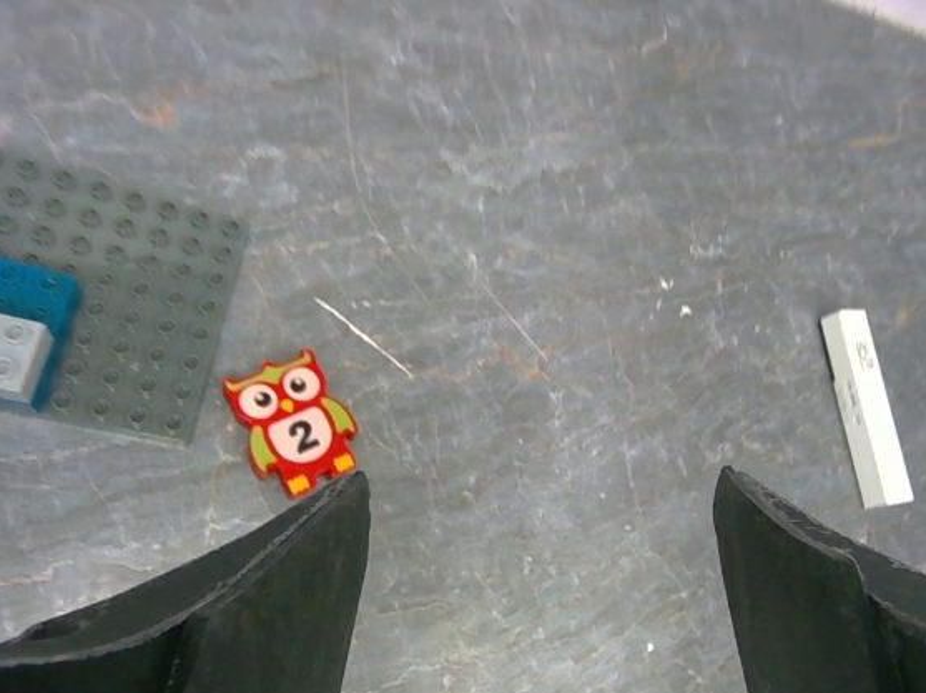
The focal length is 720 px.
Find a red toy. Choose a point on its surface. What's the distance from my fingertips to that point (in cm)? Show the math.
Where the fingertips would meet: at (542, 493), depth ≈ 14.9 cm
Red toy: at (300, 422), depth ≈ 36.8 cm
Forward = object depth - fingertip depth = 36.8 - 14.9 = 21.9 cm
Right of the fingertips ≈ -12.8 cm
Down from the fingertips ≈ -0.7 cm
Total distance = sqrt(forward^2 + right^2 + down^2) = sqrt(21.9^2 + (-12.8)^2 + (-0.7)^2) = 25.4 cm
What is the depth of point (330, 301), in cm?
41.0
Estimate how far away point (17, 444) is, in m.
0.330
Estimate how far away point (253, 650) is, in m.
0.090
